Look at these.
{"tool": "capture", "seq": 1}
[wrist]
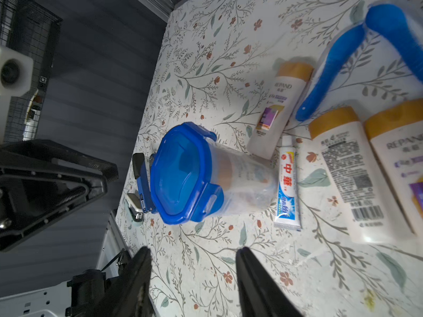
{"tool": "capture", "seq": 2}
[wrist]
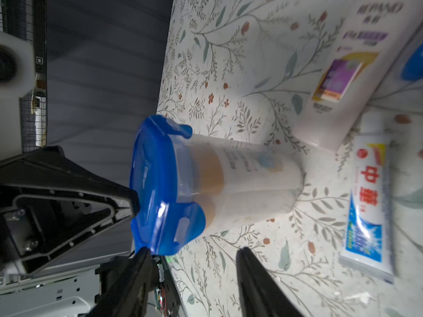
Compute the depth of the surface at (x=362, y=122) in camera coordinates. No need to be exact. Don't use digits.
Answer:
thirteen centimetres
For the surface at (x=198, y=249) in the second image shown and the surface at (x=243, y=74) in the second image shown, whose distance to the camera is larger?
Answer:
the surface at (x=198, y=249) in the second image shown
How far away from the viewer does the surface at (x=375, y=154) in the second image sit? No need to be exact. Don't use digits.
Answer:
thirteen centimetres
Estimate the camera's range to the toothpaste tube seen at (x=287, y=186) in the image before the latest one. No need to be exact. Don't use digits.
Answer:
twenty-three centimetres
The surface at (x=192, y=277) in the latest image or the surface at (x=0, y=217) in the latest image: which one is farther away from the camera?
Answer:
the surface at (x=192, y=277) in the latest image
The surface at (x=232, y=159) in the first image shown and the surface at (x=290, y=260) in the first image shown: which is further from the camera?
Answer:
the surface at (x=290, y=260) in the first image shown
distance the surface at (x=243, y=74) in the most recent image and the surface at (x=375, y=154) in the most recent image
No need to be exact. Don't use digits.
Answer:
eighteen centimetres
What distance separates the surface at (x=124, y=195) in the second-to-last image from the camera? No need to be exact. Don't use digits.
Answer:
sixty centimetres
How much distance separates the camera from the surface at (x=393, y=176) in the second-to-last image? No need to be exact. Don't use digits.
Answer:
sixteen centimetres
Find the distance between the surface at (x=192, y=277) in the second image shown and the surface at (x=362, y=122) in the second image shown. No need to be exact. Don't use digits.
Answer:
thirty-four centimetres
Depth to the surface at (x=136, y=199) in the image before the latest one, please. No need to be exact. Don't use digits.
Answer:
fifty centimetres
